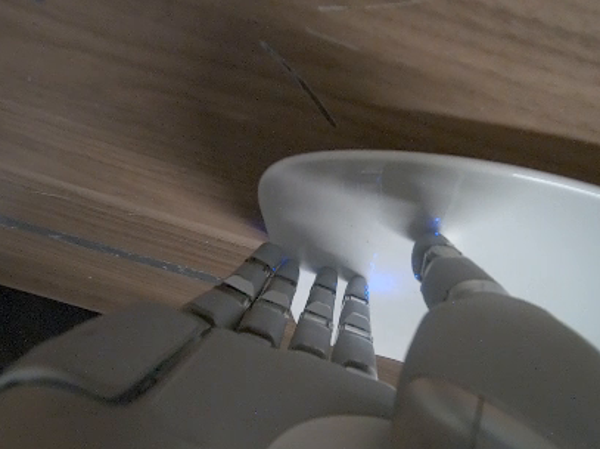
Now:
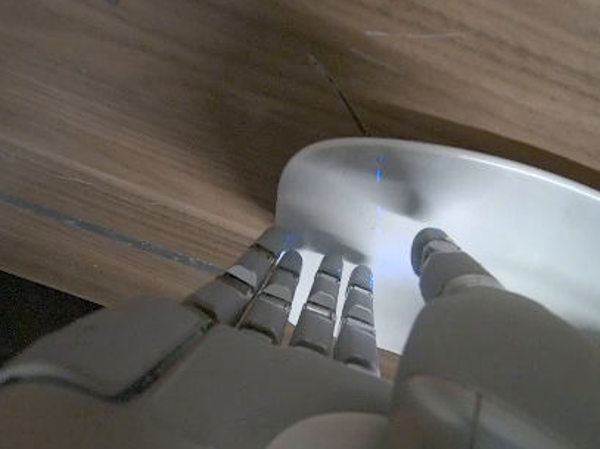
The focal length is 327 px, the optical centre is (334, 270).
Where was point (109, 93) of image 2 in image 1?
[62, 101]
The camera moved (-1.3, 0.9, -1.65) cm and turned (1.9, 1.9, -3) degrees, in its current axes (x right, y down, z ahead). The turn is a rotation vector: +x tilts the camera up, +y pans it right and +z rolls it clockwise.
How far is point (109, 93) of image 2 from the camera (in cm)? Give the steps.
Same point in image 1: (62, 101)
Lens distortion: small, but non-square pixels can throw off triangulation
Depth ≈ 16.5 cm
